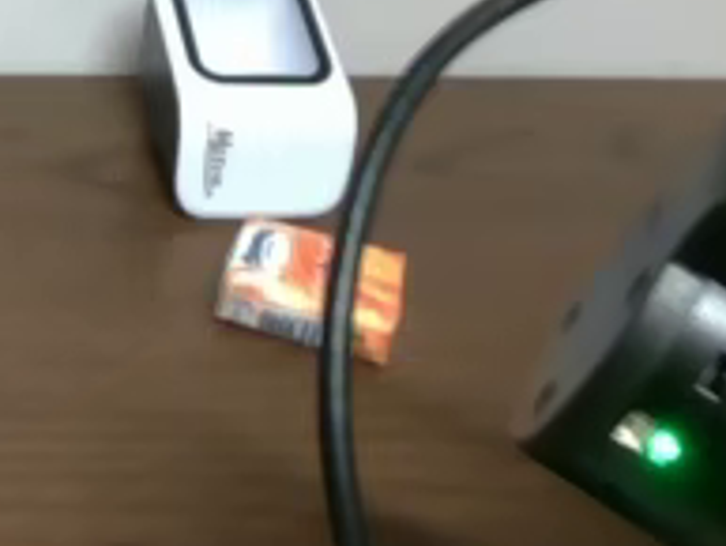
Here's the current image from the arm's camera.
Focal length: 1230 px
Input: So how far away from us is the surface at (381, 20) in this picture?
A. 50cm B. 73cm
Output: B
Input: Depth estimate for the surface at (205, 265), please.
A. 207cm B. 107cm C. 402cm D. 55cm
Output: D
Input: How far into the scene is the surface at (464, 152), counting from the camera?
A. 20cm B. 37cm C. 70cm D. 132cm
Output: C
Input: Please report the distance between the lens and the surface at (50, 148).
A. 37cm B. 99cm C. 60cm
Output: C
